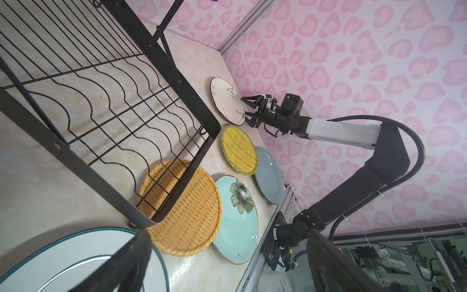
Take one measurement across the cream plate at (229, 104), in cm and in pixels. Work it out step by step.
Real span: about 20.4 cm
Opposite edges: (212, 79), (242, 123)
Span in pixels = sqrt((242 - 212)^2 + (123 - 79)^2) = 53 px
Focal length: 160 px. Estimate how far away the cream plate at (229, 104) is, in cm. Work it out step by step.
Distance from the camera = focal length * real span / span in pixels = 160 * 20.4 / 53 = 61.6 cm
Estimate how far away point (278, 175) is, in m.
0.727
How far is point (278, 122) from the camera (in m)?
0.605
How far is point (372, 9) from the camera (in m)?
0.557
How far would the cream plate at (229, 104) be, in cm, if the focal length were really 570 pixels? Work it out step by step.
Distance from the camera = focal length * real span / span in pixels = 570 * 20.4 / 53 = 219.4 cm
